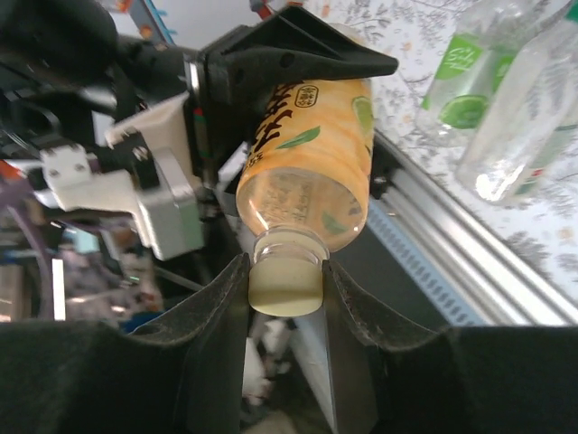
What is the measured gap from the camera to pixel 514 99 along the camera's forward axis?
0.30 meters

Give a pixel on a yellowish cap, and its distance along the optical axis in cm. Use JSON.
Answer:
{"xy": [286, 291], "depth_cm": 13.9}

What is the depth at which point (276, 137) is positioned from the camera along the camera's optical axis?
0.17 m

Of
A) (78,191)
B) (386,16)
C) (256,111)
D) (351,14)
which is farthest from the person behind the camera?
(351,14)

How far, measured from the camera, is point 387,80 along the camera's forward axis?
48.5 centimetres

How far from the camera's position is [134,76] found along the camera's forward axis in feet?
0.70

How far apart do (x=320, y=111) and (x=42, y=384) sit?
0.17 meters

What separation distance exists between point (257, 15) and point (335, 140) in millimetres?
623

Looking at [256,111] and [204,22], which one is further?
[204,22]

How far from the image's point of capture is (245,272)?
0.13 metres

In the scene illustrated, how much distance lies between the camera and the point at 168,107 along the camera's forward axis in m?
0.17

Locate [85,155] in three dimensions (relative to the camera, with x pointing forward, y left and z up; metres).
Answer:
(0.142, 0.083, 0.024)

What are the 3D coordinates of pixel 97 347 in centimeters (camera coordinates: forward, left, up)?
(3.8, 2.1, -1.4)

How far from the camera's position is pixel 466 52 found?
0.32 meters

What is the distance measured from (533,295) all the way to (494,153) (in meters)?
0.15

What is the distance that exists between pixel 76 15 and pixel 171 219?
4.66 inches

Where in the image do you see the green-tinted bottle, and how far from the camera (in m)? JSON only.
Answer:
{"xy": [461, 81], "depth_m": 0.333}

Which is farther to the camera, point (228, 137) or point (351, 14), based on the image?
point (351, 14)

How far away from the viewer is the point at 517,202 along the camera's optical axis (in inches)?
14.09

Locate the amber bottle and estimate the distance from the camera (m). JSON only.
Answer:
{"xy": [312, 154], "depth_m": 0.164}
